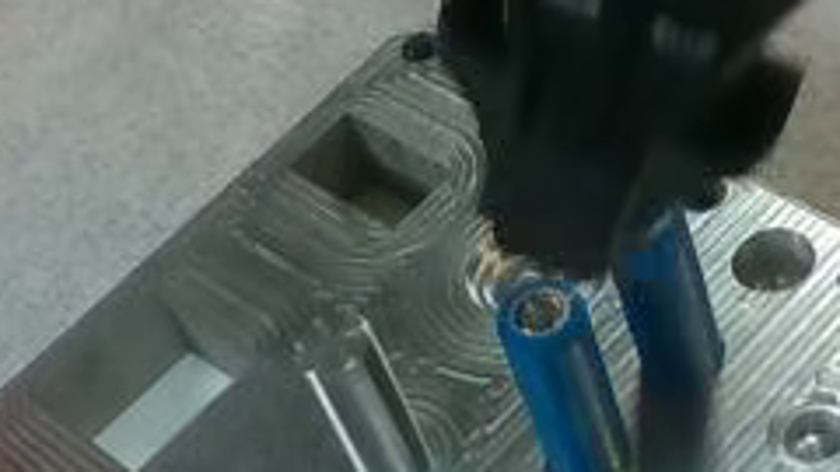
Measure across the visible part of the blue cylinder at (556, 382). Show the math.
True span ≈ 1.6 cm
Endpoints: (522, 394), (602, 368)
Span in the image = √((602 − 522)² + (394 − 368)²) = 84 px
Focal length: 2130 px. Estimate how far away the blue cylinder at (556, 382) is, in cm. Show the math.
Distance = focal length × true span ÷ span in the image = 2130 × 1.6 ÷ 84 = 40.6 cm
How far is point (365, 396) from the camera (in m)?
0.42
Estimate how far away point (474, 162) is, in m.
0.49
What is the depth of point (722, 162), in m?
0.33
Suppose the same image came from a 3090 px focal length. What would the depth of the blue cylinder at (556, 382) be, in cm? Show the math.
Distance = focal length × true span ÷ span in the image = 3090 × 1.6 ÷ 84 = 58.9 cm
